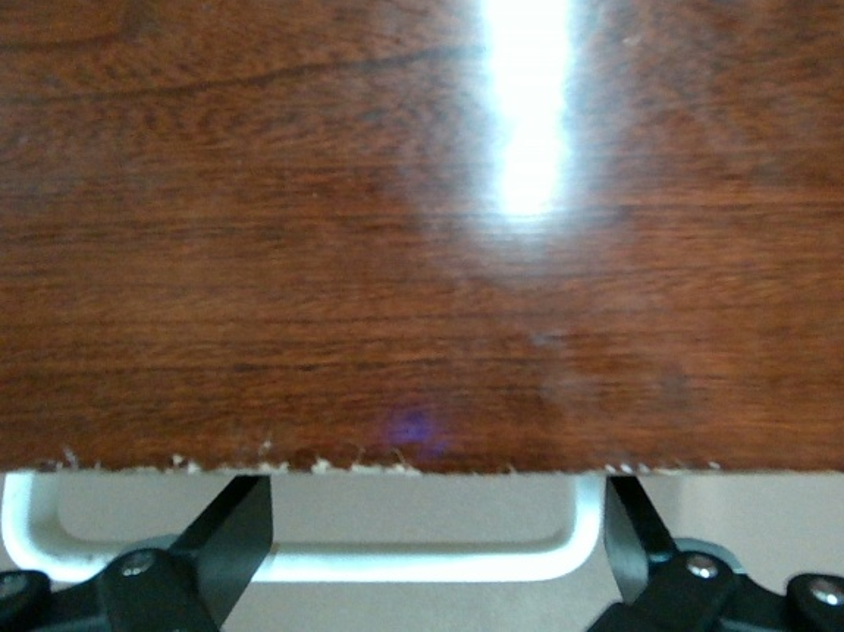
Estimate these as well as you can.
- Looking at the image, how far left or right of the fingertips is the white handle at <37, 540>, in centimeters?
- left by 11.1 cm
